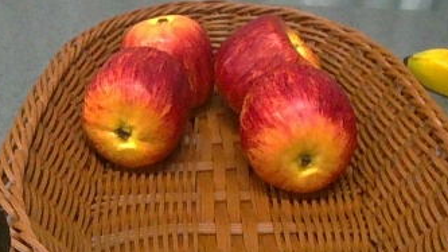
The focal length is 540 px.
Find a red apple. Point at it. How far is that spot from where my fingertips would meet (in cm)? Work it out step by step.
Where the fingertips would meet: at (224, 217), depth ~ 10.2 cm
Red apple: at (179, 35), depth ~ 36.2 cm
Ahead = object depth - fingertip depth = 36.2 - 10.2 = 26.0 cm
Right of the fingertips ~ -0.7 cm
Down from the fingertips ~ -6.7 cm
Straight-line distance = sqrt(ahead**2 + right**2 + down**2) = sqrt(26.0**2 + (-0.7)**2 + (-6.7)**2) = 26.9 cm
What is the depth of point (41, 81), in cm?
32.2
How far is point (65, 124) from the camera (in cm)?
31.8
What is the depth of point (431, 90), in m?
0.46
